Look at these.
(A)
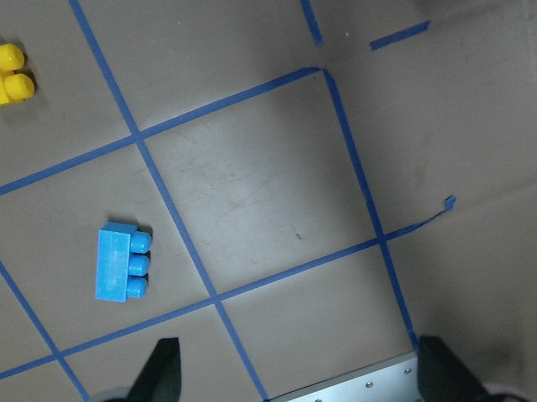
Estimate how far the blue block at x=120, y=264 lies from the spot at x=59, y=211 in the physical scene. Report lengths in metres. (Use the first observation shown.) ~0.097 m
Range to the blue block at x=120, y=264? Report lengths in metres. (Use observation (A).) The depth is 0.445 m.
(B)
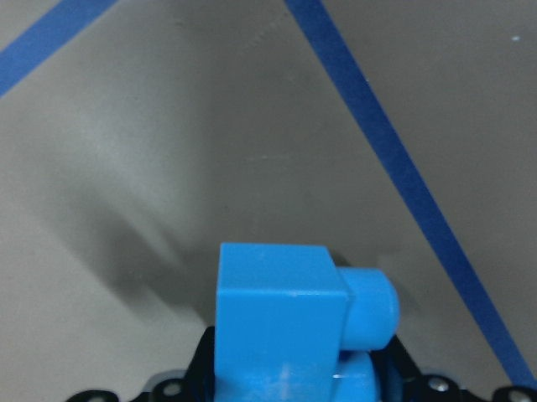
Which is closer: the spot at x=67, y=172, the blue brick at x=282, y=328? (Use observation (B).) The blue brick at x=282, y=328, by the look of it.
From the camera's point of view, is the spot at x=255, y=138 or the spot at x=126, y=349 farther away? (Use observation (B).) Looks like the spot at x=126, y=349.
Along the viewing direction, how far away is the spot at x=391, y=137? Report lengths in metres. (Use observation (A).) Roughly 0.461 m.
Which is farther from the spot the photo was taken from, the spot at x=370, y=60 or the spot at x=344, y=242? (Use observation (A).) That would be the spot at x=344, y=242.
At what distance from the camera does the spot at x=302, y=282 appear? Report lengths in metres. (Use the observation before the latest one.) 0.514 m, roughly.
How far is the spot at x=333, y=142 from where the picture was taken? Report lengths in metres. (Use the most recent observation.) Looks like 0.154 m.
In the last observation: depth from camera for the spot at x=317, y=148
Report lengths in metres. Close to 0.154 m.
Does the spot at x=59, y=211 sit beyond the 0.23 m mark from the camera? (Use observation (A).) Yes
